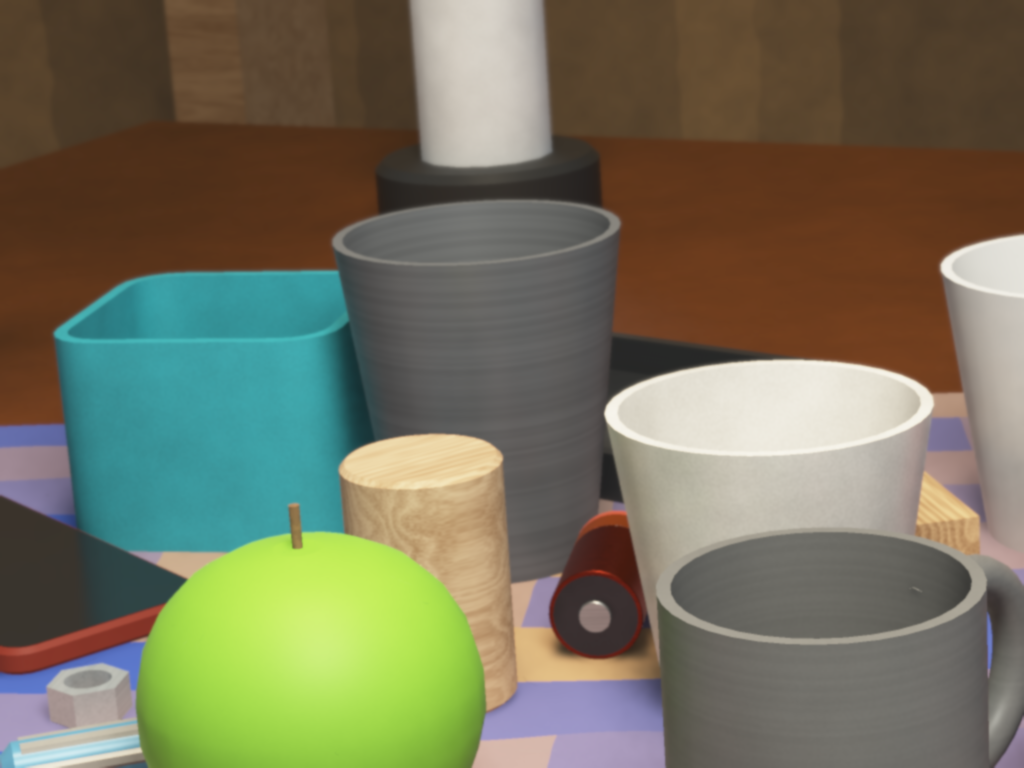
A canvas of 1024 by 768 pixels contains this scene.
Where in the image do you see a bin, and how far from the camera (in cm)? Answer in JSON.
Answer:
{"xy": [210, 408], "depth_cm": 79.1}

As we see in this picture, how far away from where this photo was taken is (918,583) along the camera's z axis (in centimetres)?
55.2

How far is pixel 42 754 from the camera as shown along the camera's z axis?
0.63 meters

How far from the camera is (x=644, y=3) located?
131.73 inches

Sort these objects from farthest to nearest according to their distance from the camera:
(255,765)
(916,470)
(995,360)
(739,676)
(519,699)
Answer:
(995,360)
(519,699)
(916,470)
(255,765)
(739,676)

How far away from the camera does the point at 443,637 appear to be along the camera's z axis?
0.57 meters

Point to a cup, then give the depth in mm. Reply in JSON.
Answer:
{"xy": [494, 347], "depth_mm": 731}

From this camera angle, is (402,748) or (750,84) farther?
(750,84)

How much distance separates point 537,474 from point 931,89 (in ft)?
8.83

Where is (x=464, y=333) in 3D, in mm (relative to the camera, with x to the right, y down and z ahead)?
(-14, -14, 729)

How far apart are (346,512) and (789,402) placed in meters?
0.12

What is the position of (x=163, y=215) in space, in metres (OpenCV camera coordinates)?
(-0.179, -0.086, 1.311)

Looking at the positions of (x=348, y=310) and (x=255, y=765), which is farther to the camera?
(x=348, y=310)

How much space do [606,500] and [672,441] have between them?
0.16 m

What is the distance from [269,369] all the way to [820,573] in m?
0.27

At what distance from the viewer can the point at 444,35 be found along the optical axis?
3.897 feet

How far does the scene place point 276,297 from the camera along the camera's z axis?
869 mm

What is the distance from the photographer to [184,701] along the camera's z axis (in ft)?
1.84

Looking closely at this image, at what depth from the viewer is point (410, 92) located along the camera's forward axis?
339.9cm
